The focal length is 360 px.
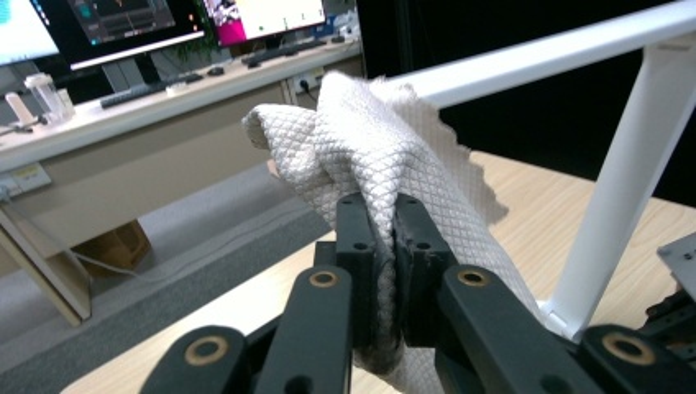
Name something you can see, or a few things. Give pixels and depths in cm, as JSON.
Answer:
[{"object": "cloth", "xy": [386, 155], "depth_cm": 10.8}]

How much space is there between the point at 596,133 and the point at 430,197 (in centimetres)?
132.0

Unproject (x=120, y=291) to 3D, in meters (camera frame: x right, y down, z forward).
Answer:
(-1.024, 0.423, 1.596)

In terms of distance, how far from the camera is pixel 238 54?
194.5 cm

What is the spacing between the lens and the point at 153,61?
5.725 feet

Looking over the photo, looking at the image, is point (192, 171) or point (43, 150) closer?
point (43, 150)

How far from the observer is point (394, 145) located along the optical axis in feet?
0.37

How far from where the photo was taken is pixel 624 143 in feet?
0.89

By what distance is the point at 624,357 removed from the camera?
0.174ft

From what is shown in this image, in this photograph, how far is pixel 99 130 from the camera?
1.26m

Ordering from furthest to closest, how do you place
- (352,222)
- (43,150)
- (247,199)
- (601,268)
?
(247,199), (43,150), (601,268), (352,222)

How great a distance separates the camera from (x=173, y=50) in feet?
6.01

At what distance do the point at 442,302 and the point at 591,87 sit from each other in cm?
132.4

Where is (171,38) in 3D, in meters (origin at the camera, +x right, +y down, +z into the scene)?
(-0.840, -0.760, 1.688)

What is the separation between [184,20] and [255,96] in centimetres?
55.2

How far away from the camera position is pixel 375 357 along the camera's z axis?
91 mm

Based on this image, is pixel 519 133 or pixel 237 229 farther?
pixel 237 229

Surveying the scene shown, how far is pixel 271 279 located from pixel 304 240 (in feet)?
3.79
